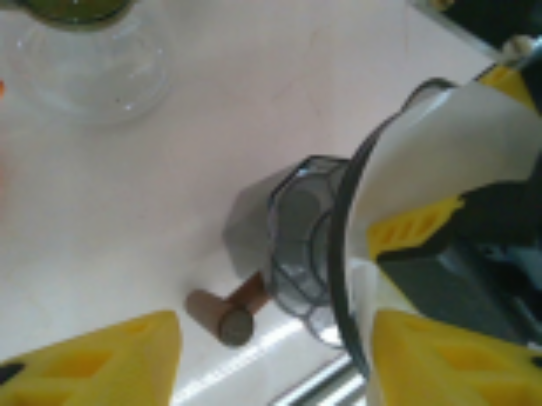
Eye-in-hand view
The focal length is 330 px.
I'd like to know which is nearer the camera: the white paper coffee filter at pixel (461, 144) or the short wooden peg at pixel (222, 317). white paper coffee filter
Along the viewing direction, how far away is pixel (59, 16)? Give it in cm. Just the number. 13.1
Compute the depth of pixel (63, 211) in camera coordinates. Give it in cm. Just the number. 22.2
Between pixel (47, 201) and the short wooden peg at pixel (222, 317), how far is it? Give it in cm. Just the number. 15.1
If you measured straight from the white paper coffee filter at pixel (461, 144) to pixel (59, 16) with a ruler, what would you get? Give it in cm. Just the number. 15.8
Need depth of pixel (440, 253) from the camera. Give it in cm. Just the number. 9.4
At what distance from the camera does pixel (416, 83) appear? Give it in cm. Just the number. 33.5
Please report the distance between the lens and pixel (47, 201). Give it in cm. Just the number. 22.0
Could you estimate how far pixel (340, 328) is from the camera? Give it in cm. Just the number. 9.2
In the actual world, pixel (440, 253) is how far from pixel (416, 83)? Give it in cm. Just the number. 29.4
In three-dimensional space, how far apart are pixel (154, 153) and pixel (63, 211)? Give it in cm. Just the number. 7.2
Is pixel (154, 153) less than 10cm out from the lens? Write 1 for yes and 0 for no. 0
